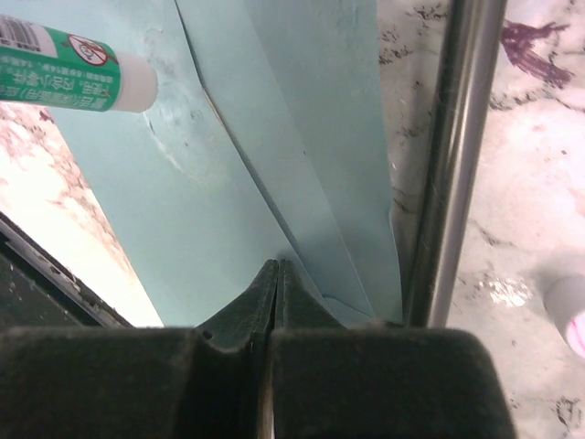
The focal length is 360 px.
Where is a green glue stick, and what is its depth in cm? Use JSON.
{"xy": [53, 68], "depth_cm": 8.5}
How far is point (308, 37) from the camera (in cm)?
12.6
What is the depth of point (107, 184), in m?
0.175
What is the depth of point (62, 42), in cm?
8.8
